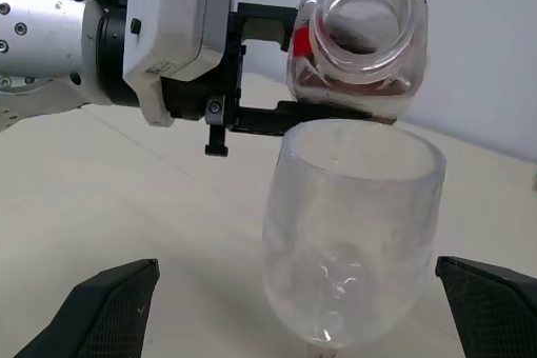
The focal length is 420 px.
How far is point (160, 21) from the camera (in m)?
0.134
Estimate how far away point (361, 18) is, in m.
0.153
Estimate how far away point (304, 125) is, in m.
0.144
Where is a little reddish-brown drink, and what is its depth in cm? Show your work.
Location: (341, 79)
Opposite edges: (290, 47), (425, 50)
Span in pixels = sqrt((425 - 290)**2 + (50 - 47)**2) = 135 px
True span ~ 5.3 cm
Depth = focal length * true span / span in pixels = 420 * 5.3 / 135 = 16.5 cm
